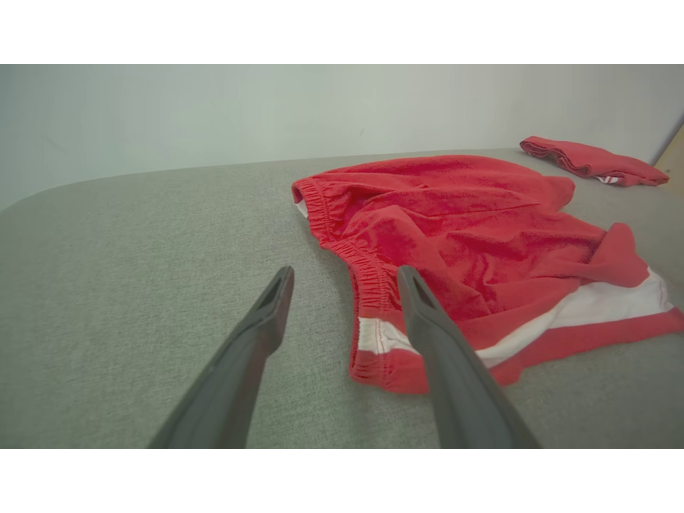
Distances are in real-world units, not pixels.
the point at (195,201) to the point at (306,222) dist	13.9cm.
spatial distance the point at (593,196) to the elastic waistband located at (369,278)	40.3cm.
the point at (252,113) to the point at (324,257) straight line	44.7cm.
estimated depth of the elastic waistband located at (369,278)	16.1cm.
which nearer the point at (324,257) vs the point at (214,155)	The point at (324,257).
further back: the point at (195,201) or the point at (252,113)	The point at (252,113).
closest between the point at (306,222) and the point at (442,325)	The point at (442,325).
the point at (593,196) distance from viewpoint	34.9cm.
